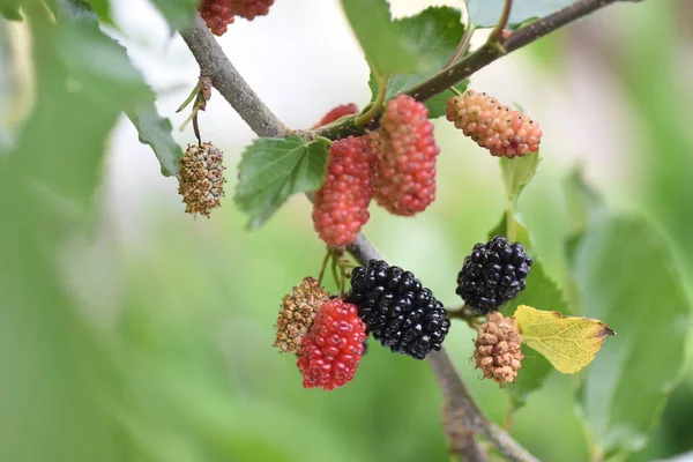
(1) What's the real length of the unripe mulberry at [404, 157], longest dimension (cm)?
Solution: 2.3 centimeters
(2) How wide does the black mulberry at [399, 310] measure (cm)?
Solution: 1.5 centimeters
(3) How wide is the unripe mulberry at [404, 157], so I know how far to open the claw (cm)?
Solution: 1.1 centimeters
(4) The length of the black mulberry at [399, 310] is what (cm)?
Solution: 2.4 centimeters
